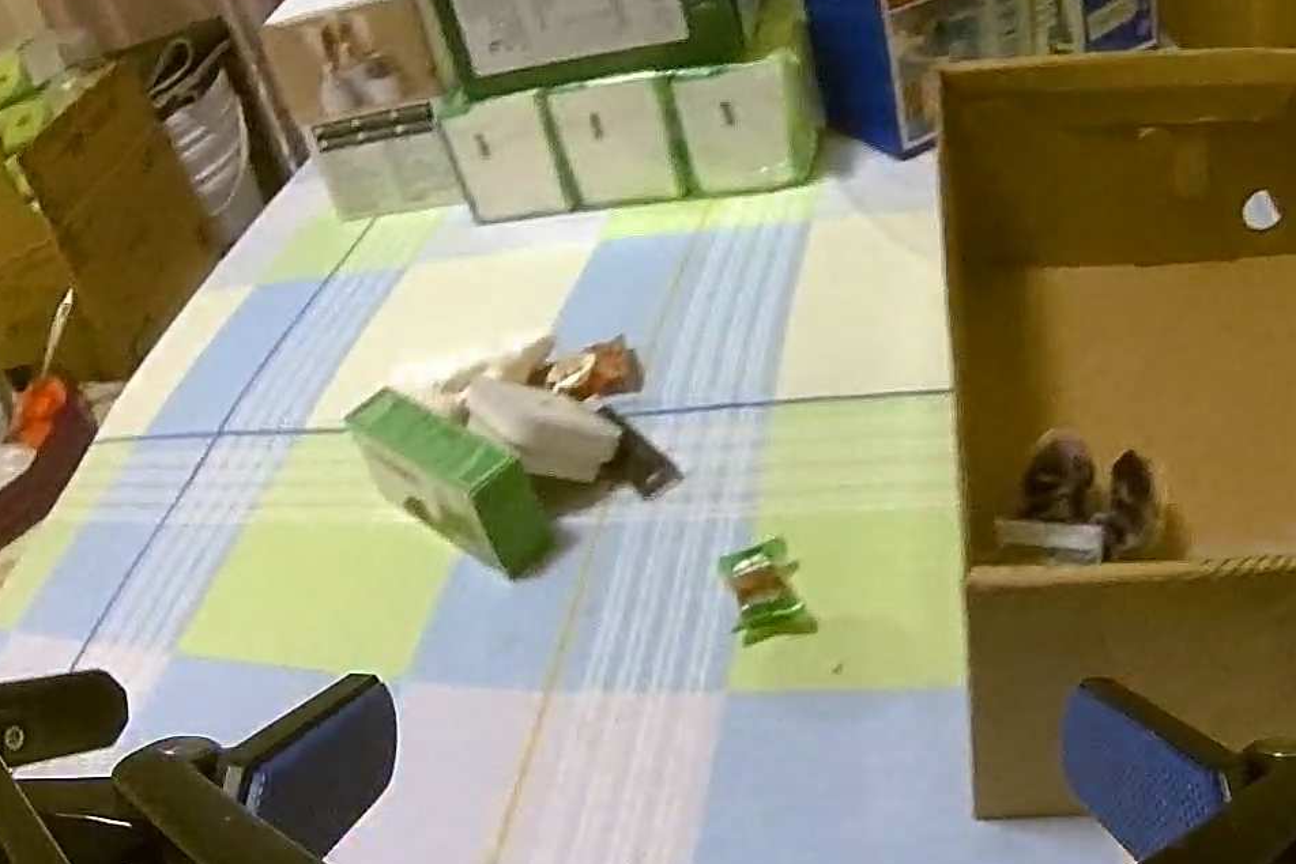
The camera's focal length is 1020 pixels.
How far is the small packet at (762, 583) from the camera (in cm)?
42.6
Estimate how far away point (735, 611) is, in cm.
42.3
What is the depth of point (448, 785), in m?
0.38
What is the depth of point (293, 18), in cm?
65.7
